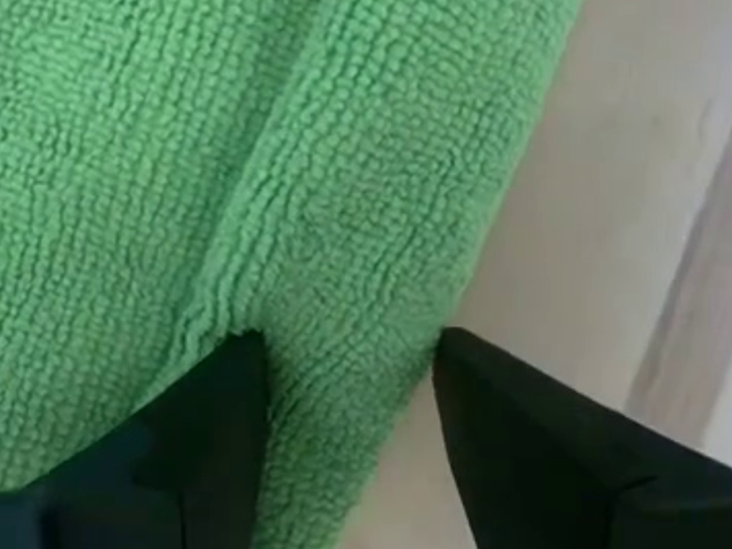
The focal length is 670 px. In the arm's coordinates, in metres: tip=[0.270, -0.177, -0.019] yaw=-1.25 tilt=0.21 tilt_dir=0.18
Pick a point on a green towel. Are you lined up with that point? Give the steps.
Green towel: pixel (330, 286)
Where the gripper would land: (346, 359)
Gap right in the image ≈ -0.004 m
Gap up in the image ≈ 0.014 m
Image right, in the arm's axes = (cos(yaw), sin(yaw)) = (cos(-1.25), sin(-1.25)) = (0.315, -0.949)
Image up, in the arm's axes = (-sin(yaw), cos(yaw)) = (0.949, 0.315)
Move = gap right * image right + gap up * image up = -0.004 * (0.315, -0.949) + 0.014 * (0.949, 0.315) = (0.012, 0.008) m
Goal = tip + move = (0.270, -0.177) + (0.012, 0.008) = (0.282, -0.169) m
Distance to move = sqrt(0.012^2 + 0.008^2) = 0.014 m
Lined up (within 0.02 m)? 0.014 < 0.02, so yes
